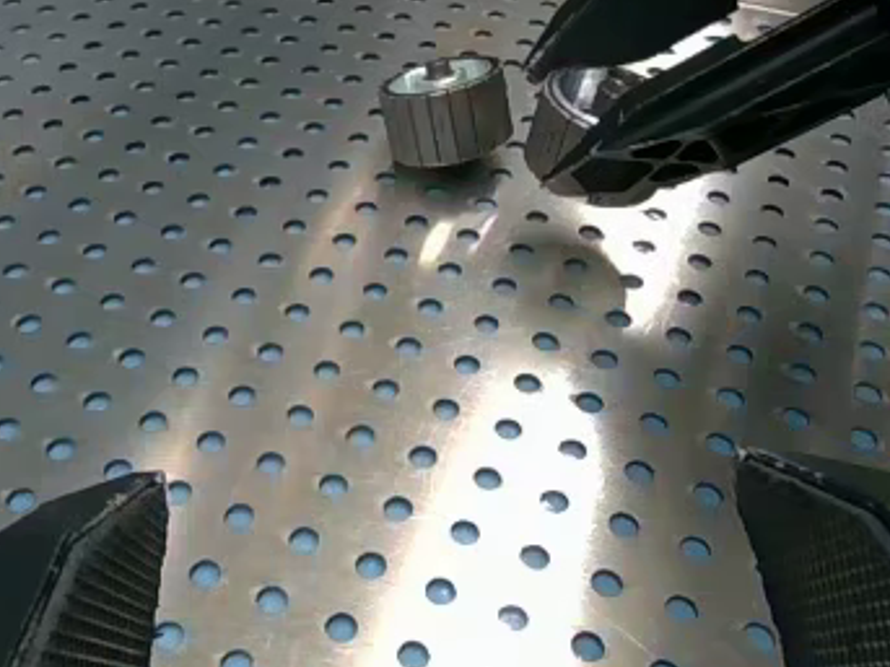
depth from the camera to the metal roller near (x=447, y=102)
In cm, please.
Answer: 26.6 centimetres.
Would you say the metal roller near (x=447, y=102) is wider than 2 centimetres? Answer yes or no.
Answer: Yes.
